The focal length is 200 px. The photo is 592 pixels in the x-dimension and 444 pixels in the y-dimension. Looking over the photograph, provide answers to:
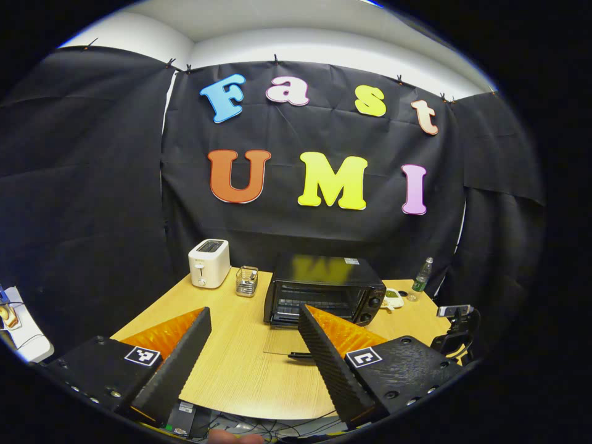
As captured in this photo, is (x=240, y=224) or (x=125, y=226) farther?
(x=240, y=224)

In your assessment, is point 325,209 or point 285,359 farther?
point 325,209

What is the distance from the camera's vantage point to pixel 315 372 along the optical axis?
12.92 inches

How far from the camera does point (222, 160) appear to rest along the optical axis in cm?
83.1

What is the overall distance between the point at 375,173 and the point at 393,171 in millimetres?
104

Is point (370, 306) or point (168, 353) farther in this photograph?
point (370, 306)

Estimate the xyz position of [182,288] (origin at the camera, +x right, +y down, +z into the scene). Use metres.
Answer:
(-0.400, 0.274, 0.584)

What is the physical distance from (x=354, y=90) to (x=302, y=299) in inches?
44.24

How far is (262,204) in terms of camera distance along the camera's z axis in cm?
88.3

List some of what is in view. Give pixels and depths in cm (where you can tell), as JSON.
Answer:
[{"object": "stand", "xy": [457, 320]}, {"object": "oven", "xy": [327, 290]}, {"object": "white toaster", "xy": [209, 263], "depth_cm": 59.8}, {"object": "small glass holder", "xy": [246, 280]}]

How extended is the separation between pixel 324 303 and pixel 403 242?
624mm

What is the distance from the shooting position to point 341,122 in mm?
832

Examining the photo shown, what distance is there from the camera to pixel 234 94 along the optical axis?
2.519 ft

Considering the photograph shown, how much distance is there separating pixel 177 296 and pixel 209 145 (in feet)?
2.489

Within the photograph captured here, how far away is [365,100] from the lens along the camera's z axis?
31.83 inches

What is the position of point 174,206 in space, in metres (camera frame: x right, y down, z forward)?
(-0.579, -0.088, 0.819)

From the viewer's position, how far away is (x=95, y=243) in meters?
0.416

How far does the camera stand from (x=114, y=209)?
50.0 centimetres
